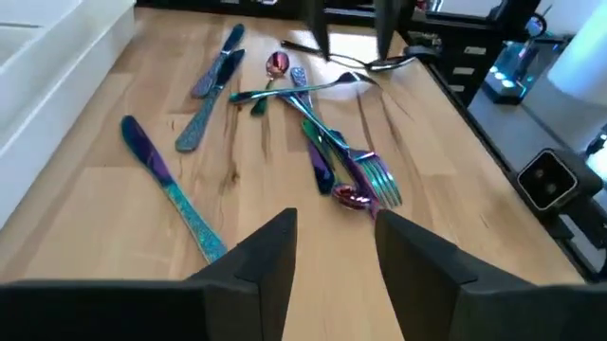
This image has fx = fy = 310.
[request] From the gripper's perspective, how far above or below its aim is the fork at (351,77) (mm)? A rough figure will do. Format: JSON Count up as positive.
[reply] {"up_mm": 37}
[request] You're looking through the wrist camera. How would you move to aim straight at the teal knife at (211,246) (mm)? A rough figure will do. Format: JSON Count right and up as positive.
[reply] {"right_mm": -78, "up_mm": -69}
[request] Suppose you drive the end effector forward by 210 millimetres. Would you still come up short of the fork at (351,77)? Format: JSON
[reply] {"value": true}
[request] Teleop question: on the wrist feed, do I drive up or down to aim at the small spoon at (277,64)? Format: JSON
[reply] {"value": "up"}
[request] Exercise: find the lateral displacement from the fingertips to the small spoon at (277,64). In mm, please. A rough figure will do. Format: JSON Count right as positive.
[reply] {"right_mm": -50}
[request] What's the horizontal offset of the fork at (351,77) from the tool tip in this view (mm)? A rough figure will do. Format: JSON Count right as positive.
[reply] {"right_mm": 50}
